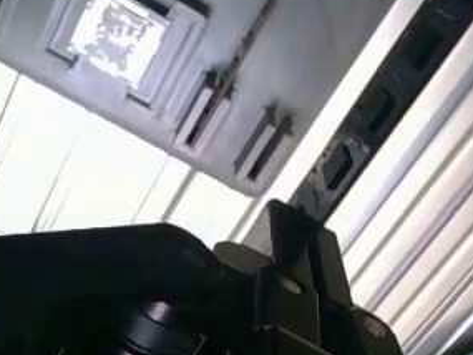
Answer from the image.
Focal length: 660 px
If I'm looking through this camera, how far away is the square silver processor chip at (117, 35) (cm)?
Approximately 31.0 cm

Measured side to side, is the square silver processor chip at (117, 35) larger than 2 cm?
Yes

